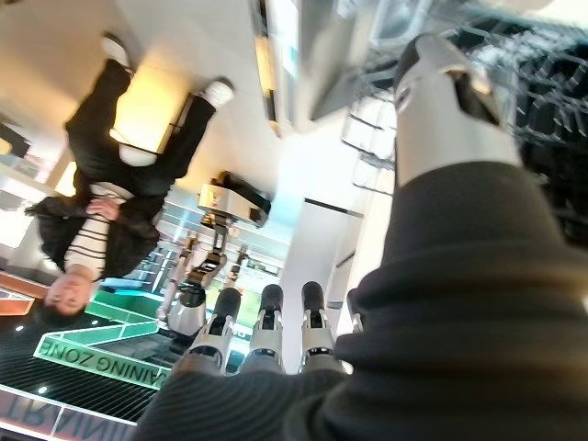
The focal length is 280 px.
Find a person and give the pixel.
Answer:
(102, 184)

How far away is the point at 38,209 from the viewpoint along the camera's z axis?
3.995ft
